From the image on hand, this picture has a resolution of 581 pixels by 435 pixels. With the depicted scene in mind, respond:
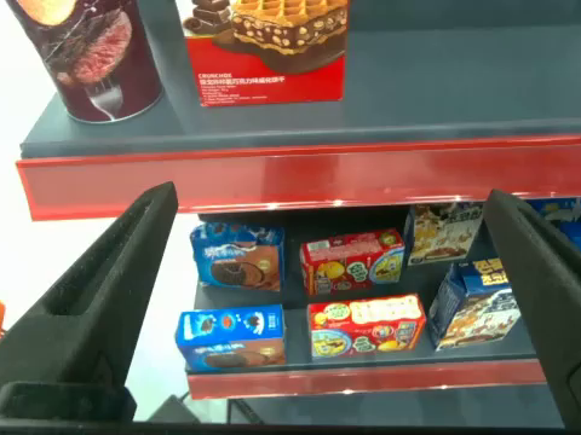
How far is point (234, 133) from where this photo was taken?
22.8 cm

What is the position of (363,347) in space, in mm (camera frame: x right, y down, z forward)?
(92, 163, 492)

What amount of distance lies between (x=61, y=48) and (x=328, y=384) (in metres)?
0.46

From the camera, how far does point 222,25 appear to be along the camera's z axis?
21.0 cm

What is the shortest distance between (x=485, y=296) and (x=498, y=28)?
26.5cm

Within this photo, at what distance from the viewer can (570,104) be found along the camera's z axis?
242 millimetres

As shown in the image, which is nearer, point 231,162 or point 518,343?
point 231,162

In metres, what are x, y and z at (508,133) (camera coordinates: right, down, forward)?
(0.128, -0.049, 0.229)

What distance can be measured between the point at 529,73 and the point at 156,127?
250 mm

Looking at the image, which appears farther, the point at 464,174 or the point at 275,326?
the point at 275,326

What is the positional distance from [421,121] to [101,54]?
182 mm

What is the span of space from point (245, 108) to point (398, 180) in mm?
103

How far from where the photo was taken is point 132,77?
0.23 meters

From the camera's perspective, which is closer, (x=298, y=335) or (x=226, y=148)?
(x=226, y=148)

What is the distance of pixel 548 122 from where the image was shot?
22.9 centimetres

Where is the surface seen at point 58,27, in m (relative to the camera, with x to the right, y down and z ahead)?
(-0.115, -0.094, 0.198)

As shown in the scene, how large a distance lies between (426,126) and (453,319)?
0.30 m

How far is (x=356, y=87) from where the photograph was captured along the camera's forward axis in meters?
0.26

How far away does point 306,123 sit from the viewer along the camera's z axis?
0.762 feet

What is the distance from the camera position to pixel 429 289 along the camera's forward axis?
0.56 metres

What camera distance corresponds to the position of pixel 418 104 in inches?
9.59
